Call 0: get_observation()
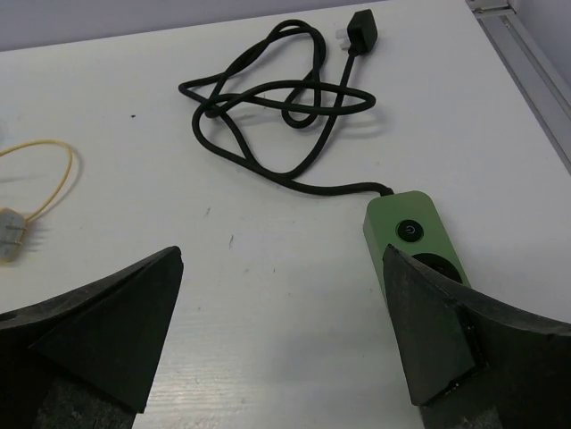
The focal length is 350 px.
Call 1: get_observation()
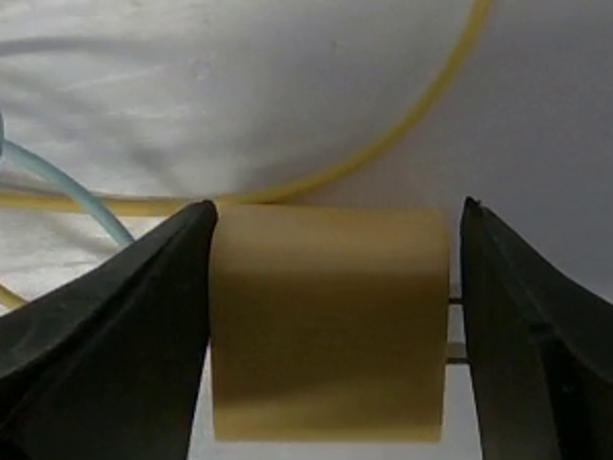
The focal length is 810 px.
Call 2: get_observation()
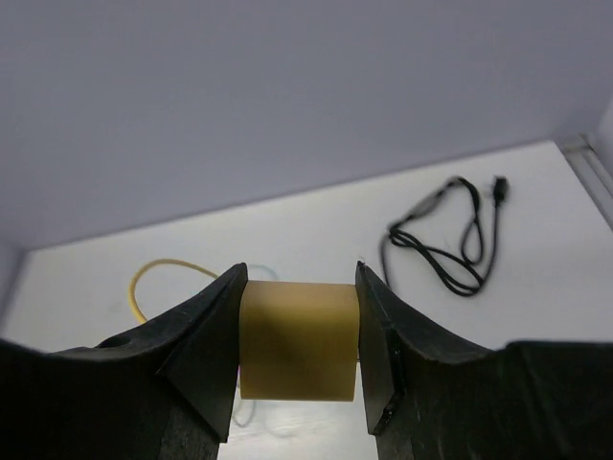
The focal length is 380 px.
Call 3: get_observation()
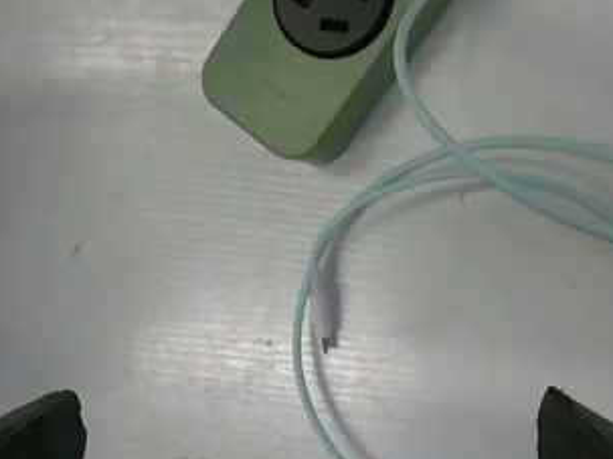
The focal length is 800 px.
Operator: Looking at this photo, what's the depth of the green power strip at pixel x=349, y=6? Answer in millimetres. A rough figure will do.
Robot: 236 millimetres
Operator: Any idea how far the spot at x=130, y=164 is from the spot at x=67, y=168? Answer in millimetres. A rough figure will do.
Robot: 27 millimetres
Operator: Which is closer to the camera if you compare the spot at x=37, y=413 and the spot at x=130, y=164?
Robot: The spot at x=37, y=413
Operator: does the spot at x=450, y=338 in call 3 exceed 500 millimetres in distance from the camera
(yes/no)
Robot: No
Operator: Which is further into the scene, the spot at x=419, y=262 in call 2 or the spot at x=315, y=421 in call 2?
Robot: The spot at x=419, y=262 in call 2
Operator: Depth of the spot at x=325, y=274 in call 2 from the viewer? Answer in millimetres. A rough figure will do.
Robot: 614 millimetres
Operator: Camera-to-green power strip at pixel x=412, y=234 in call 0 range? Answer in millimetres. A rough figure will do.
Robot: 225 millimetres
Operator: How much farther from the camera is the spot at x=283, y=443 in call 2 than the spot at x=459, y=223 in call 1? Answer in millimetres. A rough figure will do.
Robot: 343 millimetres
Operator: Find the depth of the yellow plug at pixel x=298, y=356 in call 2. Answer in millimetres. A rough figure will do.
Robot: 128 millimetres
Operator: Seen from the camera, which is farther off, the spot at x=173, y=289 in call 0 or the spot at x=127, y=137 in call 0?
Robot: The spot at x=127, y=137 in call 0
